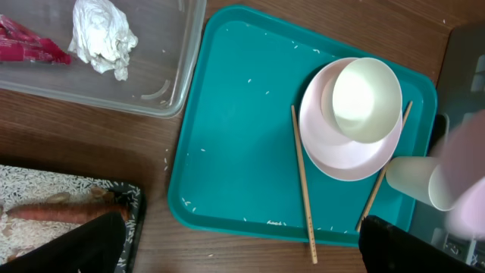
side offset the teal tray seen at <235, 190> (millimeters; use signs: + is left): 11
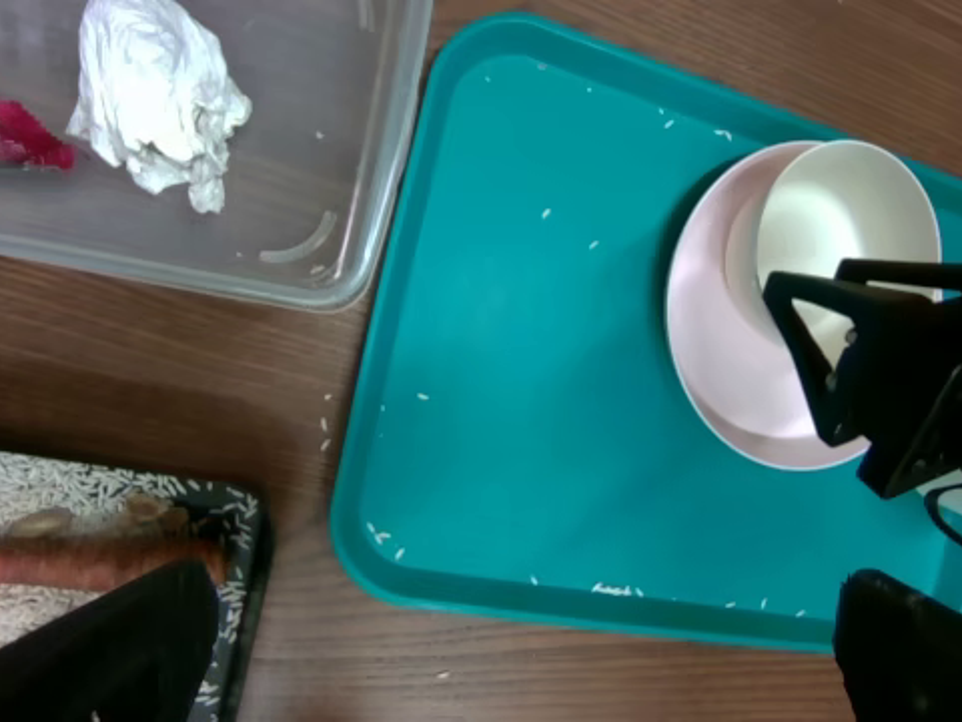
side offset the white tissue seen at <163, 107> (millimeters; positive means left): 145
